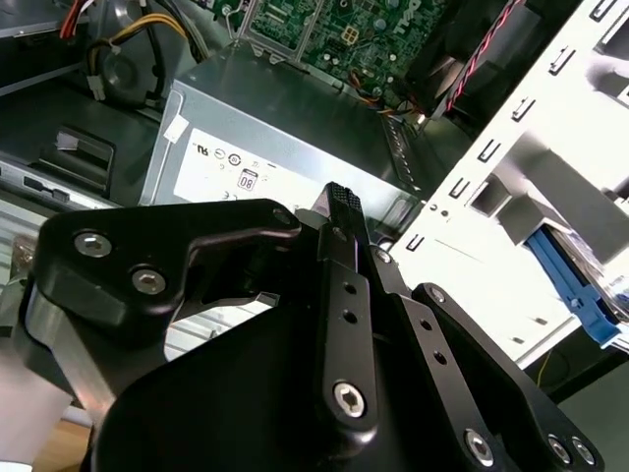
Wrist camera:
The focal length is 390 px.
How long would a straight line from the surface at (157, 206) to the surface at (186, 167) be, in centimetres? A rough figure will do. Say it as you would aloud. twelve centimetres
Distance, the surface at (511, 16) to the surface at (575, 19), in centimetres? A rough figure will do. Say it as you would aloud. two centimetres
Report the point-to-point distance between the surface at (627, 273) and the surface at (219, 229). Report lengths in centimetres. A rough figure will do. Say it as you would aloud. twenty-seven centimetres
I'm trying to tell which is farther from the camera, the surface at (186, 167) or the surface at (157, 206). the surface at (186, 167)
